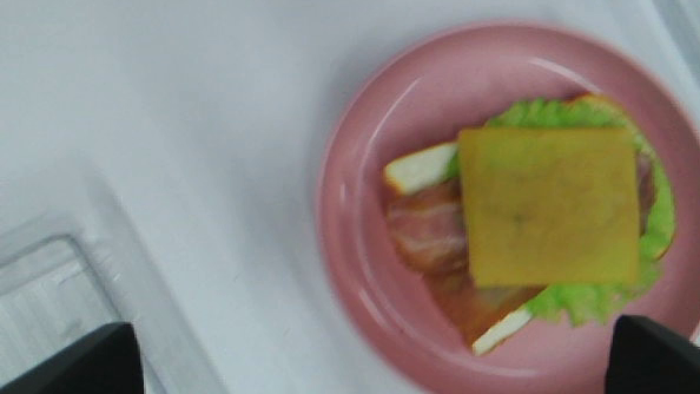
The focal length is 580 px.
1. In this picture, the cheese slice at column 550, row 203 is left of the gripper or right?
Right, no doubt.
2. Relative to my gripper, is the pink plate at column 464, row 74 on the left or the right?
Easy: right.
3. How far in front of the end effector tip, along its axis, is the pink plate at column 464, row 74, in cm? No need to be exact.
Approximately 22 centimetres.
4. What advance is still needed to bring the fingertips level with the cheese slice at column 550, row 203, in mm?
165 millimetres forward.
